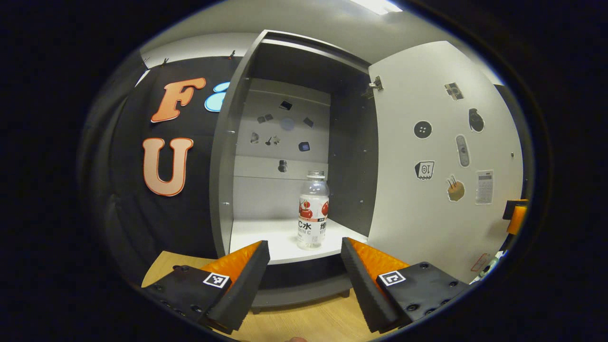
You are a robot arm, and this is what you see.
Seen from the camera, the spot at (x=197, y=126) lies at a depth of 55.0cm.
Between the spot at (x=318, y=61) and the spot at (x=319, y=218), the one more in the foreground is the spot at (x=319, y=218).
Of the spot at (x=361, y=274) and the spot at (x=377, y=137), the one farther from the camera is the spot at (x=377, y=137).
